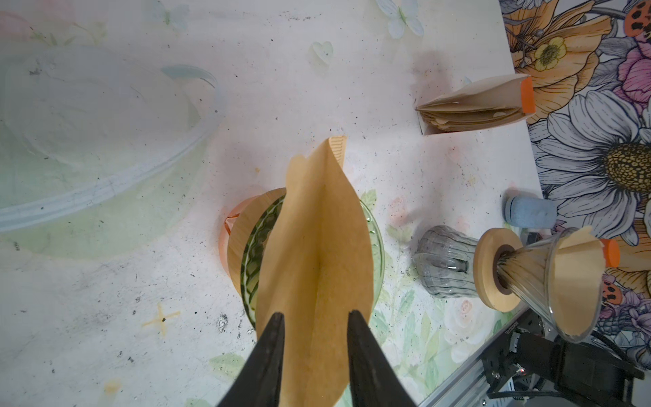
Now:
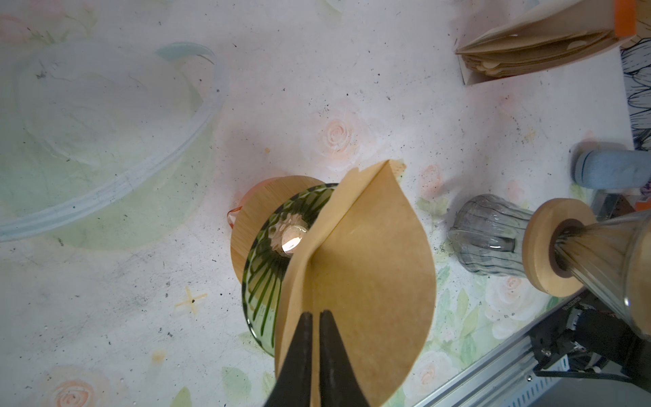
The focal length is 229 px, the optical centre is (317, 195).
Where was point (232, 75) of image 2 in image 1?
[230, 100]
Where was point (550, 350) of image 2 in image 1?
[499, 372]
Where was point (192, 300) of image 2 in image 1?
[163, 319]
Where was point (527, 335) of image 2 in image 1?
[479, 358]
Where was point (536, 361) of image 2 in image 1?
[488, 385]
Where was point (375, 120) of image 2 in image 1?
[353, 154]
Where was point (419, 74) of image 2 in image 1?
[388, 122]
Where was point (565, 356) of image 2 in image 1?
[510, 379]
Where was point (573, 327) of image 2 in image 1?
[514, 349]
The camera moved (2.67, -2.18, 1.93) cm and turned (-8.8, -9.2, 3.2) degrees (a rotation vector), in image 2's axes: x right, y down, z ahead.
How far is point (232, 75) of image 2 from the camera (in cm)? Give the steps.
Match in image 1: (230, 100)
Lens distortion: small, but non-square pixels can throw off triangulation
Estimated depth: about 25.5 cm
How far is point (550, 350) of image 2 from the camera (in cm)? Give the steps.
Match in image 1: (499, 372)
Lens distortion: small, but non-square pixels can throw off triangulation
Estimated depth: about 38.6 cm
